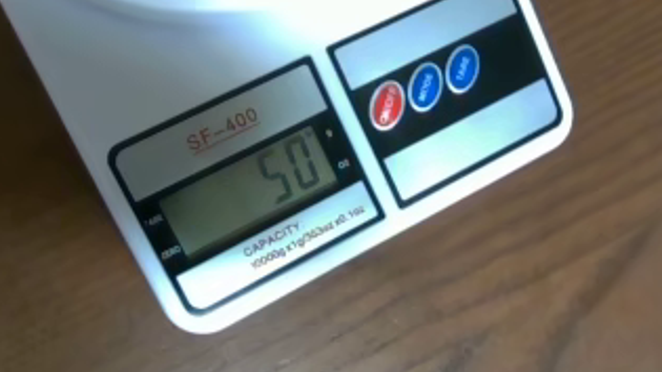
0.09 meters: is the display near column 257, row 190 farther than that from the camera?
yes
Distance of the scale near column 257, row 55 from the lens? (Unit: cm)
20.7 centimeters
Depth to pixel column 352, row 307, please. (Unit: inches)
8.9 inches
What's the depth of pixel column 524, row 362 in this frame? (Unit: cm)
23.6 centimeters
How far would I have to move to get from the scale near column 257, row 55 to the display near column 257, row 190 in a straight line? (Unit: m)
0.040 meters
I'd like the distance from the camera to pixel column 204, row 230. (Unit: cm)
20.1 centimeters
